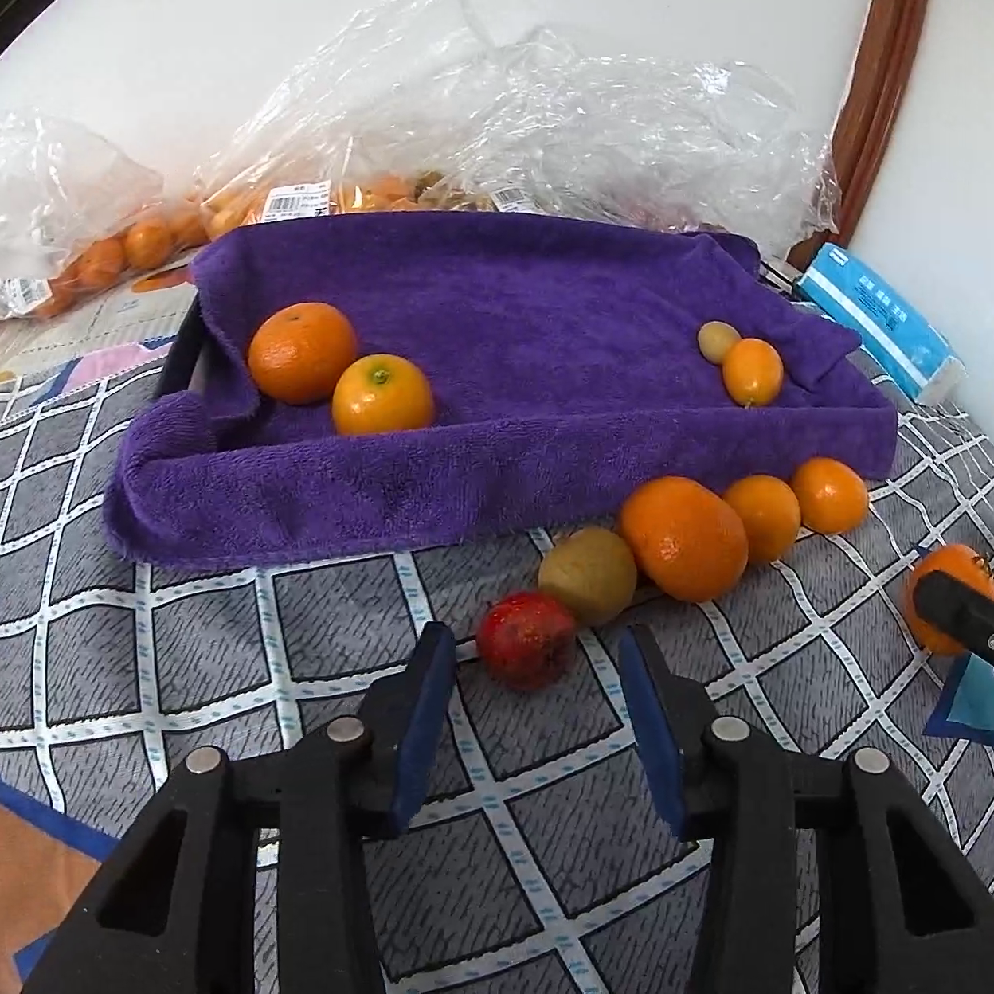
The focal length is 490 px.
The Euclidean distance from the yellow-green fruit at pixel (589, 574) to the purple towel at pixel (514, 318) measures 16.1 cm.
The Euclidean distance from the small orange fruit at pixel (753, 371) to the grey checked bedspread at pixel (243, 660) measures 23.2 cm.
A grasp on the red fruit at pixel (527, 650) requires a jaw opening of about 2.3 cm.
